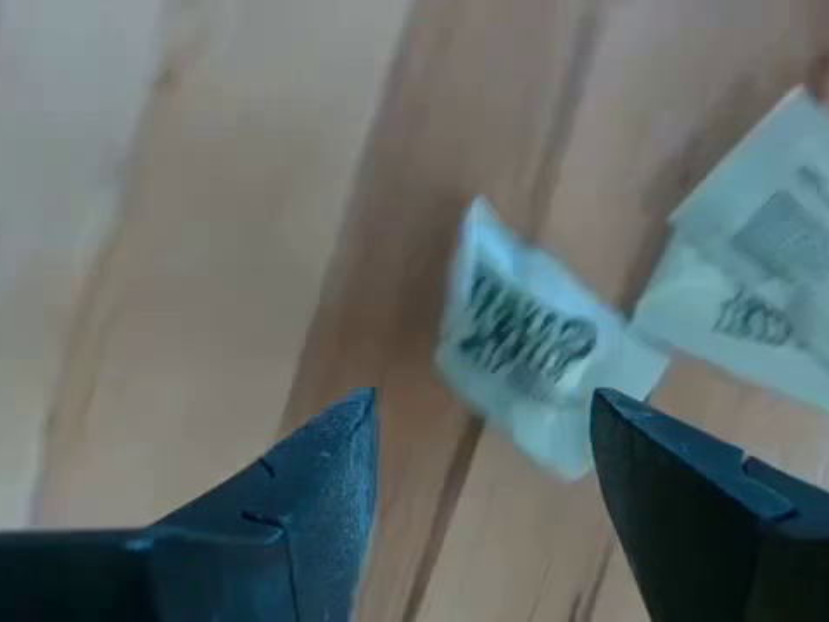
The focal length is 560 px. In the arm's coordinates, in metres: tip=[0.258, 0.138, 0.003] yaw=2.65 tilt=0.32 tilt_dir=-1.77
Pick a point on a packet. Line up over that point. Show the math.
Packet: at (531, 353)
Going straight down, the gripper lands at: (491, 396)
Gap right in the picture ≈ 0.008 m
Gap up in the picture ≈ 0.009 m
Picture right, in the arm's axes = (cos(yaw), sin(yaw)) = (cos(2.65), sin(2.65)) = (-0.882, 0.472)
Picture up, in the arm's axes = (-sin(yaw), cos(yaw)) = (-0.472, -0.882)
Move = gap right × picture right + gap up × picture up = 0.008 × (-0.882, 0.472) + 0.009 × (-0.472, -0.882) = (-0.011, -0.004) m
Goal = tip + move = (0.258, 0.138) + (-0.011, -0.004) = (0.247, 0.134) m
Distance to move = √((-0.011)² + (-0.004)²) = 0.012 m
Lined up already (within 0.02 m)? 0.012 < 0.02, so yes
